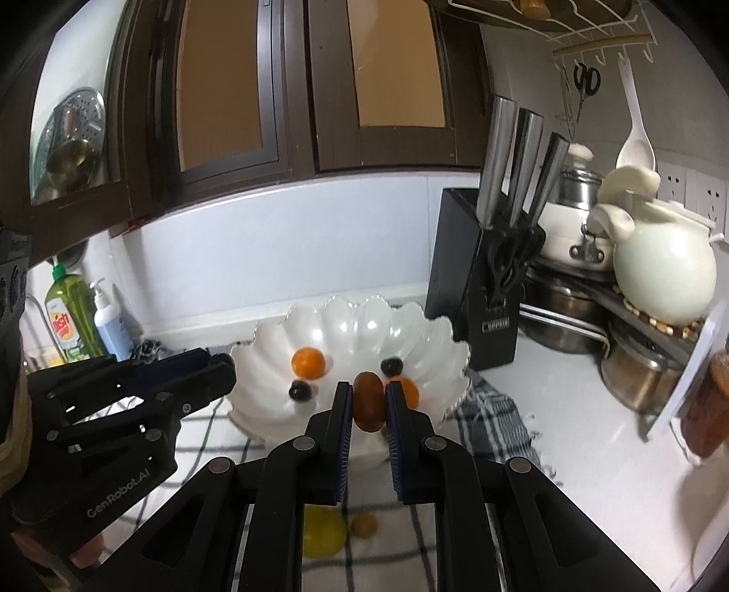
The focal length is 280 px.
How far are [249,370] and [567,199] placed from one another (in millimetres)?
494

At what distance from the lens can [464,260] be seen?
0.997ft

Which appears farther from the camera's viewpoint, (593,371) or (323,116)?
(323,116)

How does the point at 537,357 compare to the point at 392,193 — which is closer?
the point at 537,357

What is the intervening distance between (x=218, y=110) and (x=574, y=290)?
0.726 metres

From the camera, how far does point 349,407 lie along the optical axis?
0.108 m

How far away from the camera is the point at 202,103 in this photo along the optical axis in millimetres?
391

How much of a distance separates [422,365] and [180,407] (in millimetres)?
292

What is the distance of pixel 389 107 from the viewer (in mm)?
416

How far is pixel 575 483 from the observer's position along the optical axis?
182 mm

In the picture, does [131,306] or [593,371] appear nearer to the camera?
[593,371]

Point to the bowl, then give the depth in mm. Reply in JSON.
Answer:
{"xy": [356, 324], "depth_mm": 422}

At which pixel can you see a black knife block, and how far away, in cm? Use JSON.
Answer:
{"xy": [483, 292], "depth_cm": 31.9}

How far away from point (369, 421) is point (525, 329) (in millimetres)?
397

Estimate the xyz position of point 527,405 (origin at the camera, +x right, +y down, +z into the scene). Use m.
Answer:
(0.194, 0.113, 0.291)

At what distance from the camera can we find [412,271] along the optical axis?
1.597 feet

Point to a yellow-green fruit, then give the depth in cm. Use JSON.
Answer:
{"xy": [324, 538], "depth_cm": 15.4}

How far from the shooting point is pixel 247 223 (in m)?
0.399

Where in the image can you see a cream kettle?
(661,278)

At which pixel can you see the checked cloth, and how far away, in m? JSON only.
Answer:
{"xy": [483, 410], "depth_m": 0.294}

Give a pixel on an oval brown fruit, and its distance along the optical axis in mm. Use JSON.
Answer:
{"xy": [368, 401], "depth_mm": 120}

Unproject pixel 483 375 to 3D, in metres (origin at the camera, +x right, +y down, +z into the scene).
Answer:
(0.154, 0.084, 0.350)

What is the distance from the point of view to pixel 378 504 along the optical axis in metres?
0.209
